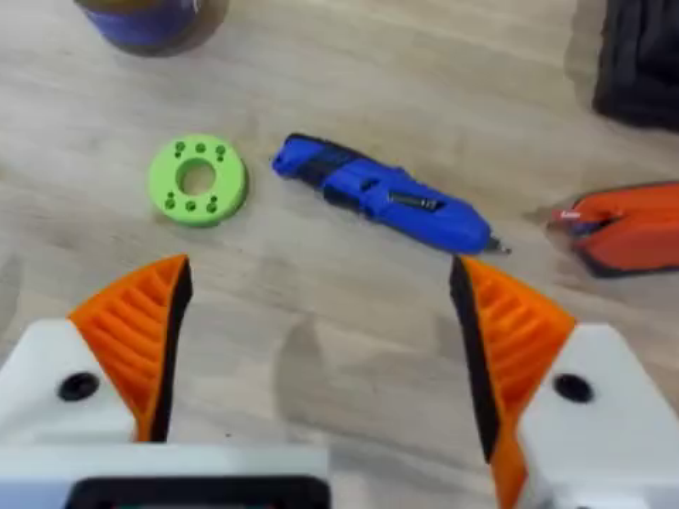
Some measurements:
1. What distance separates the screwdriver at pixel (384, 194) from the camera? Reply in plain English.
Around 45.6 cm.
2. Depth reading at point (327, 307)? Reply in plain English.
Close to 47.2 cm.
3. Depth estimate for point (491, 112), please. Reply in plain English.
Its depth is about 52.1 cm.
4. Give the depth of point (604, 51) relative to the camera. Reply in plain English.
Roughly 52.4 cm from the viewpoint.
